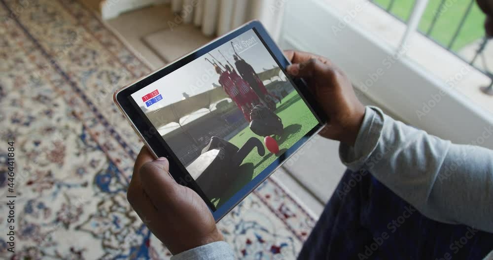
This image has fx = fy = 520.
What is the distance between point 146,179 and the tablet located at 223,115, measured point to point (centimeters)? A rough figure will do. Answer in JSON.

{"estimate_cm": 14}

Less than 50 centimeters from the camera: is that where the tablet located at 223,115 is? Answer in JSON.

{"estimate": false}

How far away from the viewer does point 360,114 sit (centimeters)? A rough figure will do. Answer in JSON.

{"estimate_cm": 75}

